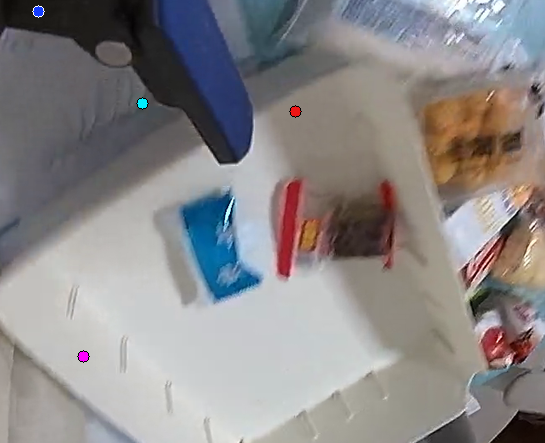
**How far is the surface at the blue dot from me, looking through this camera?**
3.3 inches

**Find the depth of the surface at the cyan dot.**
11.9 inches

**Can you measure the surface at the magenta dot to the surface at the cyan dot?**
6.3 inches

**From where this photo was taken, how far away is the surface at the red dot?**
12.9 inches

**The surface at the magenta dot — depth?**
12.0 inches

